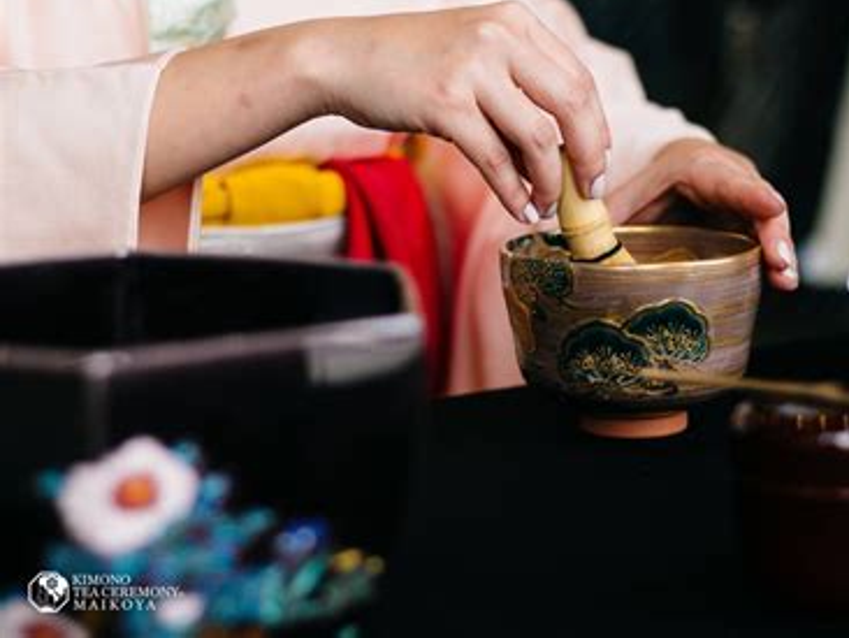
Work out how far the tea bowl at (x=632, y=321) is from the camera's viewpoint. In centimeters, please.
95.7 cm
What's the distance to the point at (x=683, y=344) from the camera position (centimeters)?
96.2 cm
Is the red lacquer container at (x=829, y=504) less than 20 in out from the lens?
no
